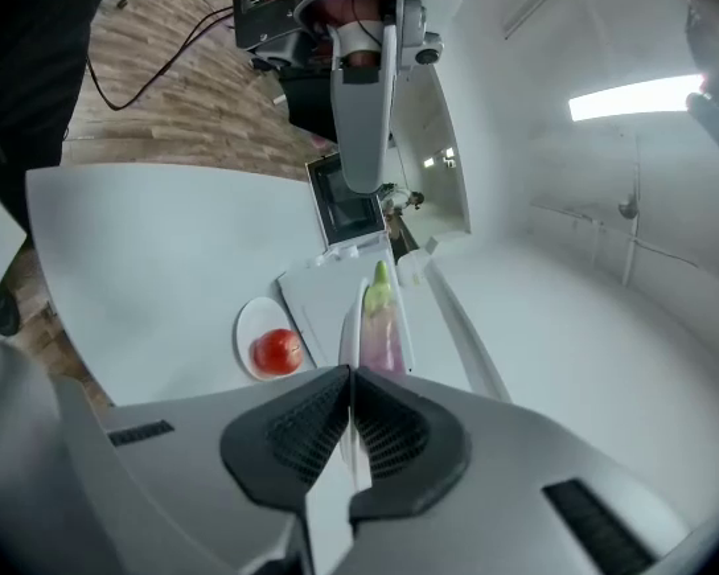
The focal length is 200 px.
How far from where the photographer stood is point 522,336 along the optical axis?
3.872ft

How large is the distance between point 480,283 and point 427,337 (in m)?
0.821

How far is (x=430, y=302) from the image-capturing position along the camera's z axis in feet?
7.053

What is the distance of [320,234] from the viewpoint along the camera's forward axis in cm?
77.9

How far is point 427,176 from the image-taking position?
507.1 cm

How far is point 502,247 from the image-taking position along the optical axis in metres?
2.374

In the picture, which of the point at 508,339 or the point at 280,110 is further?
the point at 280,110

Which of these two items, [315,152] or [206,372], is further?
[315,152]

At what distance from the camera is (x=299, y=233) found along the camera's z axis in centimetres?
60.2

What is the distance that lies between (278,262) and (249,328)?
191 millimetres

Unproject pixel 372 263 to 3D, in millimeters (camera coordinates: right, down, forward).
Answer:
(24, -45, 371)

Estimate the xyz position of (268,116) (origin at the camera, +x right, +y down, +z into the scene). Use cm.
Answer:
(-110.3, -204.5, 180.1)

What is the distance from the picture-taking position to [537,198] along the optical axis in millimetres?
2199

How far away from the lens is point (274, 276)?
43.5 cm

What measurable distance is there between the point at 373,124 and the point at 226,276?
1.051 feet

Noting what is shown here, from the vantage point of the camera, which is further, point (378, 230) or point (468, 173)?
point (468, 173)

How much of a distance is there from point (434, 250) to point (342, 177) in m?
2.332

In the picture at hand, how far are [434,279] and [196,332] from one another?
2604 mm

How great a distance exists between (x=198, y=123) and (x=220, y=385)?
1678 mm

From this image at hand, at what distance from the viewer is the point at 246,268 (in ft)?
1.155

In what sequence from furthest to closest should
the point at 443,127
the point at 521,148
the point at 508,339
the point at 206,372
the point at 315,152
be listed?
the point at 443,127, the point at 315,152, the point at 521,148, the point at 508,339, the point at 206,372

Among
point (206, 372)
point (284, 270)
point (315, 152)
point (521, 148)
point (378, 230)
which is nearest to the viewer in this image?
point (206, 372)

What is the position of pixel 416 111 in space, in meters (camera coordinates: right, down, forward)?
(1.617, -4.819, 4.230)
